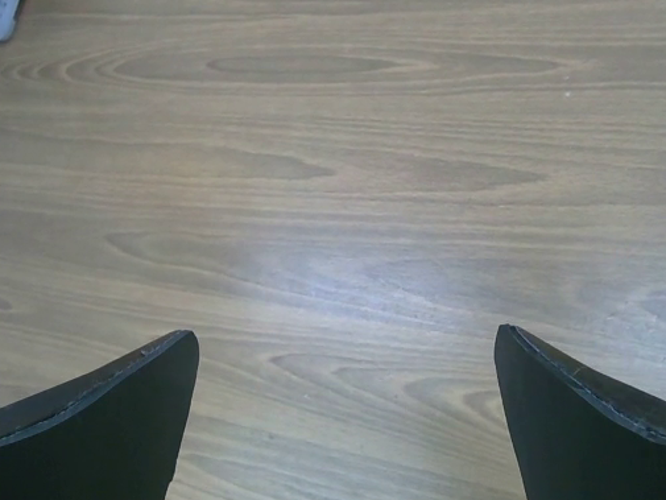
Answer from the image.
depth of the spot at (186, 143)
408 millimeters
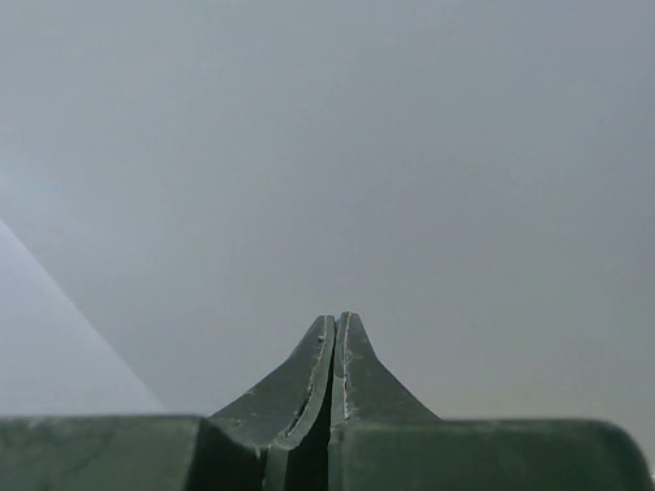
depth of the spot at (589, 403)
697 millimeters
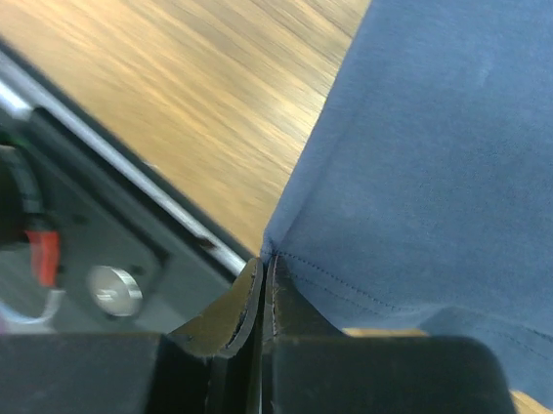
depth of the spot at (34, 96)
195 millimeters
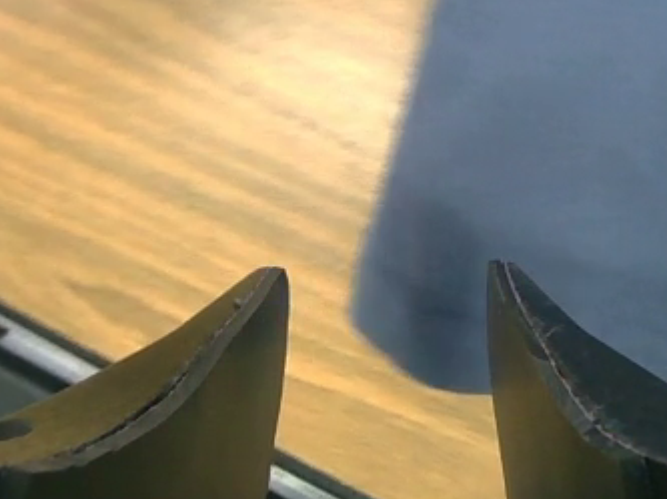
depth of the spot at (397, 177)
193 millimeters
